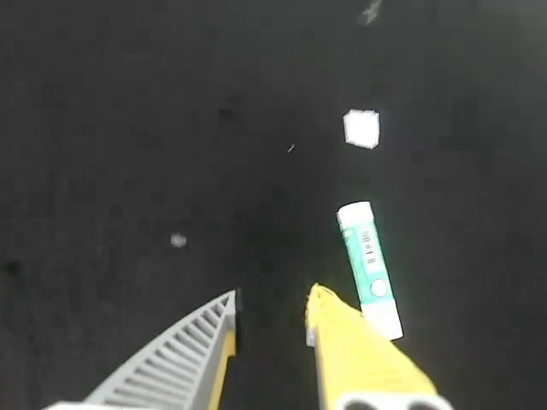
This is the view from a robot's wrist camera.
Find the distance between the eraser seen at 361,128 and the surface at 457,32.
(A) 13.2 cm
(B) 22.8 cm
Answer:
A
The eraser seen at 361,128 — depth?
(A) 28.0 cm
(B) 19.5 cm
(C) 40.2 cm
(D) 13.6 cm
Answer:
A
Determine whether the surface at 446,370 is positioned farther from the camera than the surface at 457,32.
(A) No
(B) Yes
Answer:
A
In the actual world, the surface at 383,84 is how far from the surface at 400,306?
(A) 16.1 cm
(B) 8.3 cm
Answer:
A
